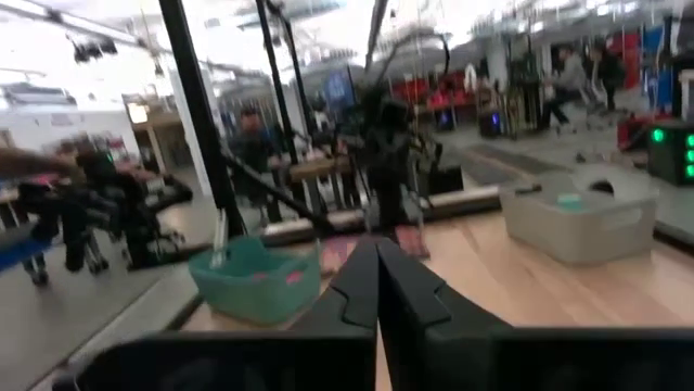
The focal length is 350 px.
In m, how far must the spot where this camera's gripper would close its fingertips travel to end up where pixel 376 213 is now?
0.68

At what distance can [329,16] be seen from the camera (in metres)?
4.67

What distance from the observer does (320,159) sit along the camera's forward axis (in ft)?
7.12

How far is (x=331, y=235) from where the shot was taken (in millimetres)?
768

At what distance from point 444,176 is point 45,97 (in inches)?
162.67

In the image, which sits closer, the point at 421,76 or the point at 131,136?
the point at 131,136

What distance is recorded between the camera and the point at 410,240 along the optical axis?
0.66 meters

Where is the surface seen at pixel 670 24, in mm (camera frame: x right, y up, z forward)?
(3220, 1657, 3447)

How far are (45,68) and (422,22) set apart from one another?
4.59 meters

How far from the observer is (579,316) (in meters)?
0.38

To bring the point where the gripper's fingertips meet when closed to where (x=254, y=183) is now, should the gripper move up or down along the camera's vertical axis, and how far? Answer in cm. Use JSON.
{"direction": "up", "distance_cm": 3.9}

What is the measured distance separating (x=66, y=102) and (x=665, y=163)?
19.365ft

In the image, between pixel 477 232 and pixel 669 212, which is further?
pixel 669 212

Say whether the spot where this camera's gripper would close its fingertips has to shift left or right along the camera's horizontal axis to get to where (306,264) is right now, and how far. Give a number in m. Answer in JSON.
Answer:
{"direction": "left", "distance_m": 0.069}

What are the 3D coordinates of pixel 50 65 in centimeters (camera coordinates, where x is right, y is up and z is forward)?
(-314.0, 134.1, 368.6)

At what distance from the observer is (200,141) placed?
0.74 metres

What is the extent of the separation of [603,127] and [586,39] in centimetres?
129.4

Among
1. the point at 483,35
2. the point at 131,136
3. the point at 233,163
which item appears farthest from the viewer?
the point at 483,35

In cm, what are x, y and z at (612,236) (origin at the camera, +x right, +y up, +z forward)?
(35.1, -5.8, 45.7)

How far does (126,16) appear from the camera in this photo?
11.768 ft

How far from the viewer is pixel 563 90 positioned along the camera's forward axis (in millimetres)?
5141

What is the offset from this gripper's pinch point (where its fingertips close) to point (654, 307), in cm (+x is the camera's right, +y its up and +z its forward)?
(31.8, -10.5, 26.0)

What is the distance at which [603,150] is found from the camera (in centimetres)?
411.8

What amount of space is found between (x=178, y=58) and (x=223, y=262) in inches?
16.58

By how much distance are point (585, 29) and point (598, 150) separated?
6.368 feet

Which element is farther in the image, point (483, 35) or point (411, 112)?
point (483, 35)

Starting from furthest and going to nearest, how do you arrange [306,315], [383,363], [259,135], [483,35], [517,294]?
1. [483,35]
2. [259,135]
3. [517,294]
4. [383,363]
5. [306,315]
